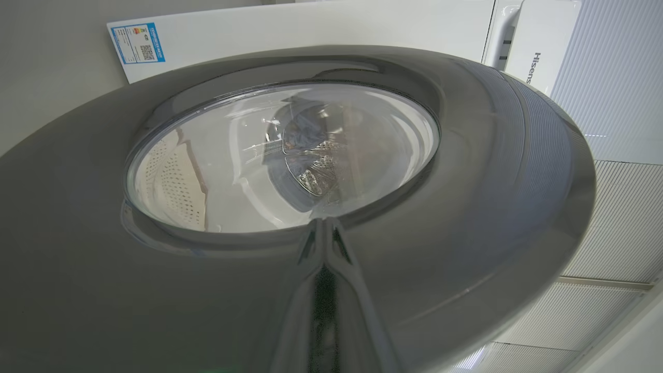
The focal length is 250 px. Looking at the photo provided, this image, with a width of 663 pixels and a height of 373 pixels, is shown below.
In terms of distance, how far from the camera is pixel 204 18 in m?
0.422

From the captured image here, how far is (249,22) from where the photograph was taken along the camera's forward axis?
0.407 metres

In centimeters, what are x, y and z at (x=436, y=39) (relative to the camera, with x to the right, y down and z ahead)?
(15.1, -19.9, 35.3)

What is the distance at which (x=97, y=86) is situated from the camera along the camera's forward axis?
0.475 meters

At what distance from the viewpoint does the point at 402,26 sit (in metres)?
0.356

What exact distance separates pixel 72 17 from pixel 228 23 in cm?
28.4

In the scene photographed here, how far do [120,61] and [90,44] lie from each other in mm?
58

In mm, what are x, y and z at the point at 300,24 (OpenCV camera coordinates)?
(-46, -242, 389)

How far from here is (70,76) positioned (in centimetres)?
42.4

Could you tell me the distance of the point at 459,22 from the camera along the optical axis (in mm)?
334

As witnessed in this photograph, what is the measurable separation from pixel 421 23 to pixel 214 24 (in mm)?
335

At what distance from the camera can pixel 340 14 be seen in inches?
14.50

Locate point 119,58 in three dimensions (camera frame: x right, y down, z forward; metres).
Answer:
(-0.433, -0.250, 0.503)

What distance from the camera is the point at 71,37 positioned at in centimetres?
41.6
